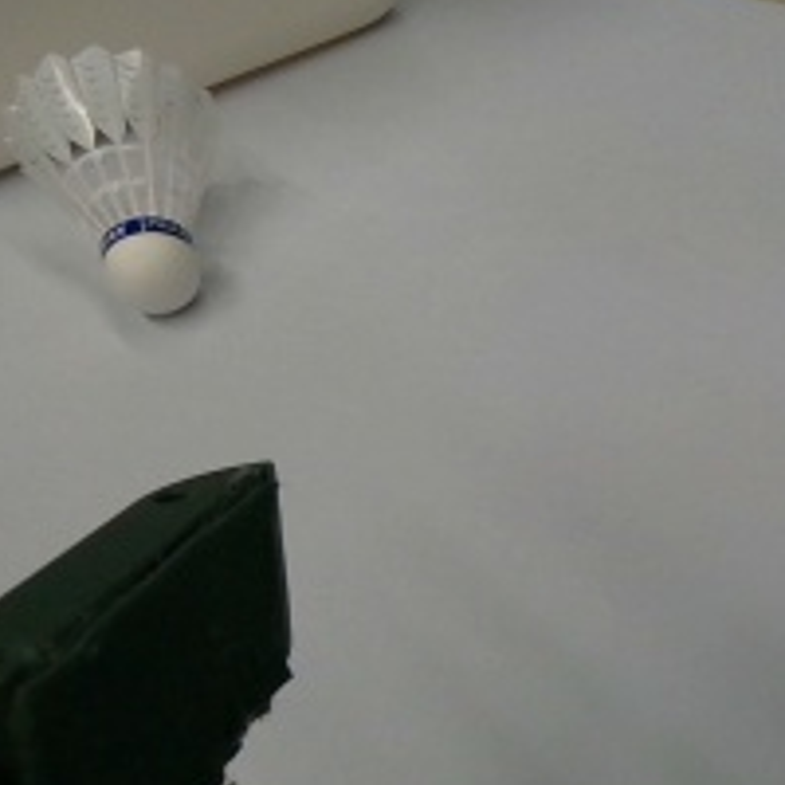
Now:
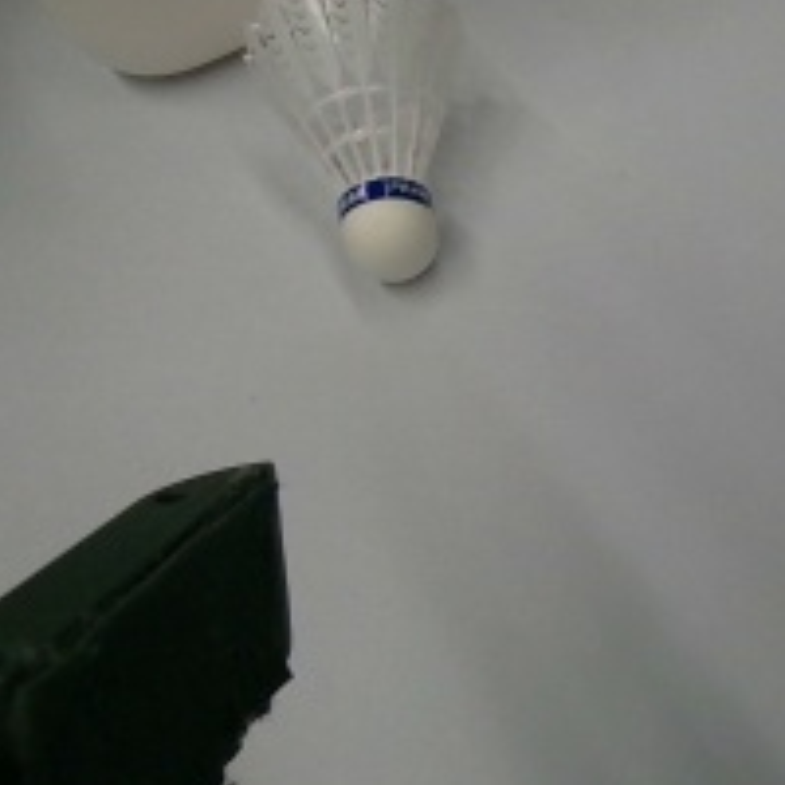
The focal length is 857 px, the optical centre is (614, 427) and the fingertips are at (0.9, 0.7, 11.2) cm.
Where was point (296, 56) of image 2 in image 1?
[52, 126]
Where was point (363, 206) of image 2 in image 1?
[121, 241]
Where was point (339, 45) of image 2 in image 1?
[92, 113]
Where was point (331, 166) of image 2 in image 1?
[92, 217]
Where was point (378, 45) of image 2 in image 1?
[130, 112]
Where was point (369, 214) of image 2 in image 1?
[127, 248]
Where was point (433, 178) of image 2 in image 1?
[197, 230]
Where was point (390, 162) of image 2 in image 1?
[147, 206]
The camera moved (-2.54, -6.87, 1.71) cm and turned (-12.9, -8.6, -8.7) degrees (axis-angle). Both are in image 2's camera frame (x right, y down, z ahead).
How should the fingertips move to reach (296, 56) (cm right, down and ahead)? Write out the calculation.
Match in image 1: (52, 126)
Lens distortion: small
With the camera's turn undone = (52, 126) rotated by (12.9, 8.6, 8.7) degrees = (233, -155)
Parallax in y = -155 − 56 = -211 px
Pixels from centre = -155 − 427 = -582 px
Depth = (focal length × move down − pixels from centre × move ahead) / parallax = (857 × (-6.87) − (-582) × 1.71) / (-211) = (-5887.59 − (-995.22)) / (-211) = -4892.37 / (-211) = 23.2 cm
Right of the camera = (x − centre x) × depth / focal length = (296 − 614) × 23.2 / 857 = -8.6 cm
Down from the camera = (y − centre y) × depth / focal length = (56 − 427) × 23.2 / 857 = -10.0 cm
Offset = (right, down, depth) − fingertips = (-8.6, -10.0, 23.2) − (0.9, 0.7, 11.2) = (-9.5, -10.7, 12.0) cm
Between the fingers? no
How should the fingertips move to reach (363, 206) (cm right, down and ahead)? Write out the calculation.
Match in image 1: (121, 241)
Lens distortion: small
With the camera's turn undone = (121, 241) rotated by (12.9, 8.6, 8.7) degrees = (294, -20)
Parallax in y = -20 − 206 = -226 px
Pixels from centre = -20 − 427 = -447 px
Depth = (focal length × move down − pixels from centre × move ahead) / parallax = (857 × (-6.87) − (-447) × 1.71) / (-226) = (-5887.59 − (-764.37)) / (-226) = -5123.22 / (-226) = 22.7 cm
Right of the camera = (x − centre x) × depth / focal length = (363 − 614) × 22.7 / 857 = -6.6 cm
Down from the camera = (y − centre y) × depth / focal length = (206 − 427) × 22.7 / 857 = -5.9 cm
Offset = (right, down, depth) − fingertips = (-6.6, -5.9, 22.7) − (0.9, 0.7, 11.2) = (-7.5, -6.6, 11.5) cm
Between the fingers? no
